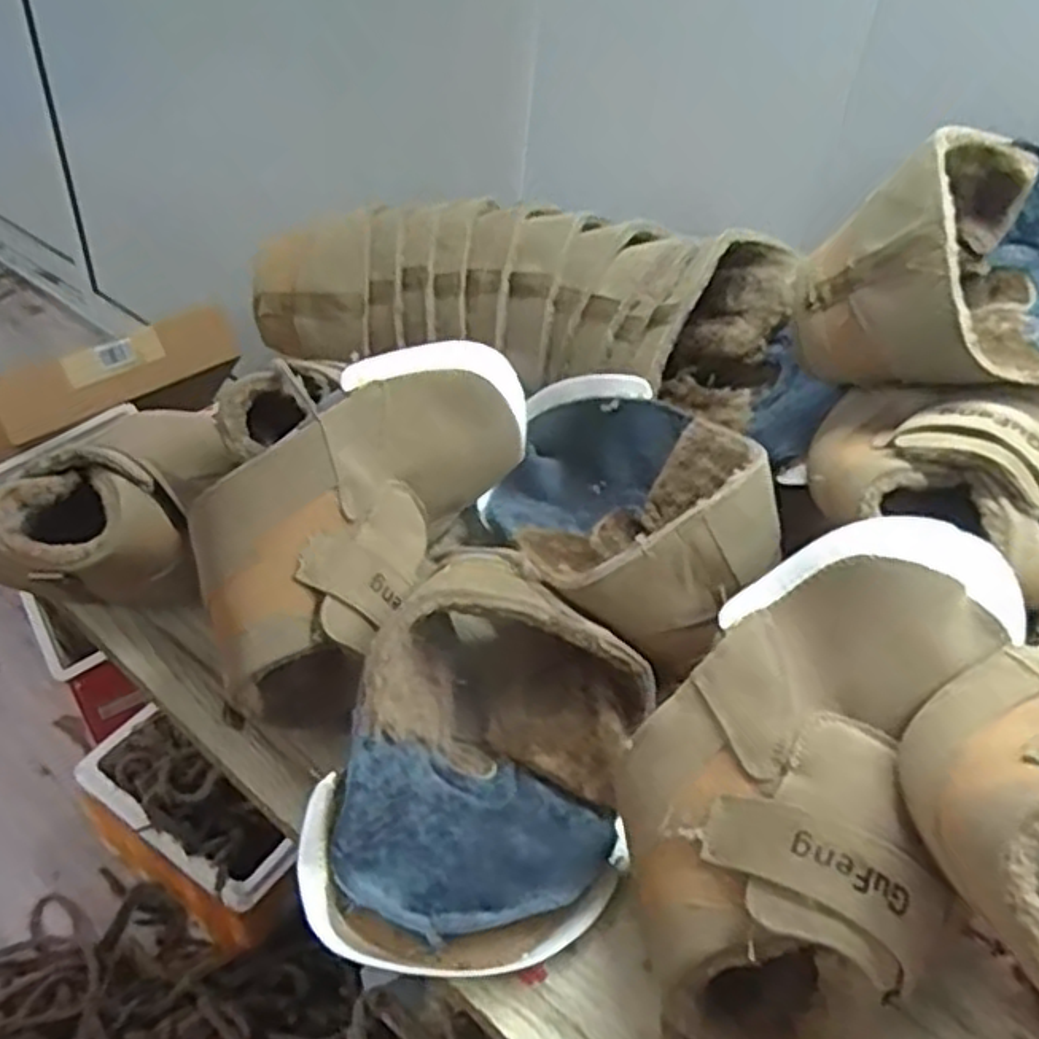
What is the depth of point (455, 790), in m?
0.461
